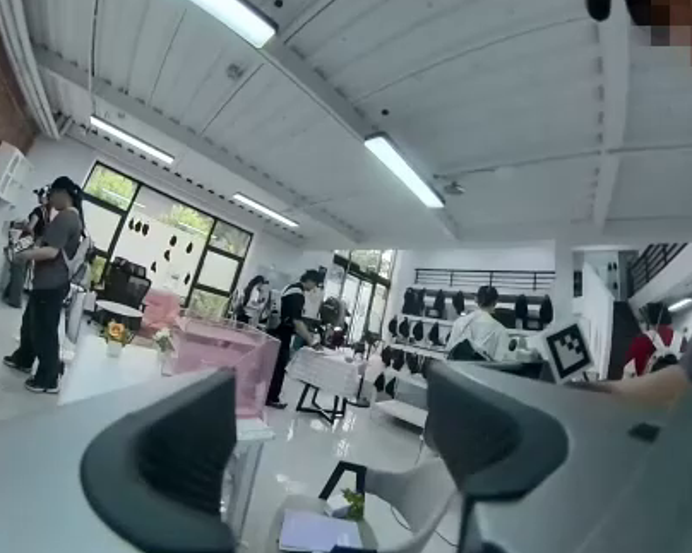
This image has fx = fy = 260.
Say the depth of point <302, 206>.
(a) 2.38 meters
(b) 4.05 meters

(b)

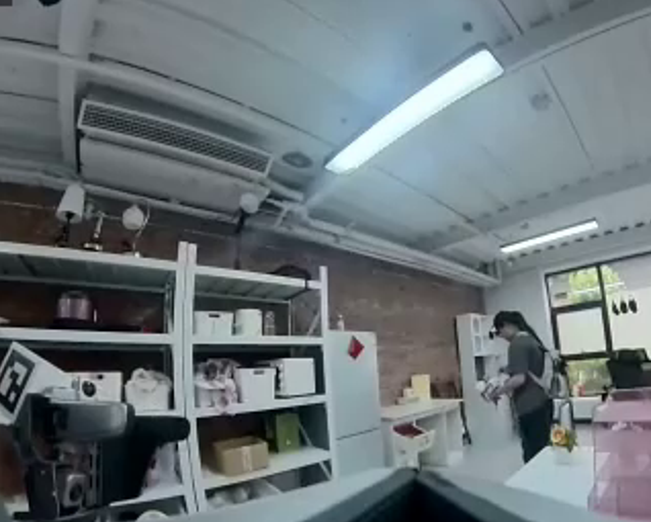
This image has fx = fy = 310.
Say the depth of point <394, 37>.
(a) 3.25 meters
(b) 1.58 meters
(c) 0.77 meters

(b)

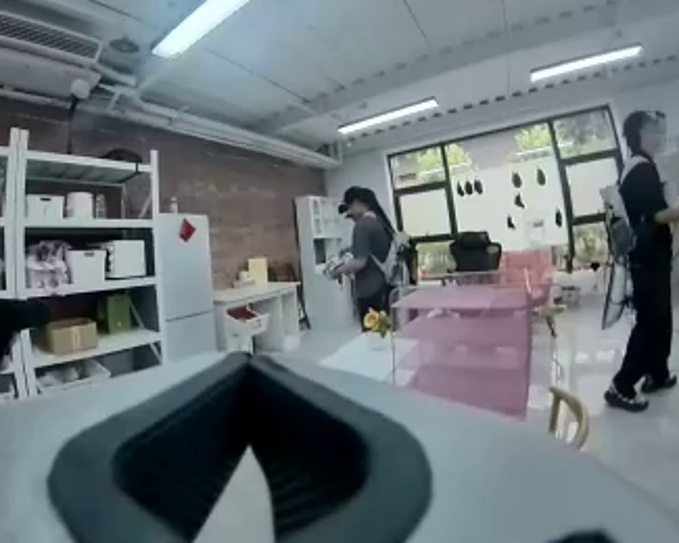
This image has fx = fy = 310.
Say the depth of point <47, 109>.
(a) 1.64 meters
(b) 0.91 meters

(a)

